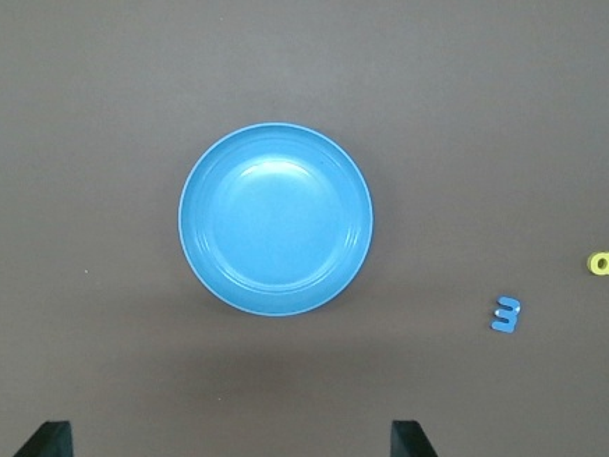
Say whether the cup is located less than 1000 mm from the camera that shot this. not in this picture
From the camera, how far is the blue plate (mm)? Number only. 565
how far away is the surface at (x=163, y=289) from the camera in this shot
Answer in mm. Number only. 575
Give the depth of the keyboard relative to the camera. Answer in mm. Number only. not in this picture
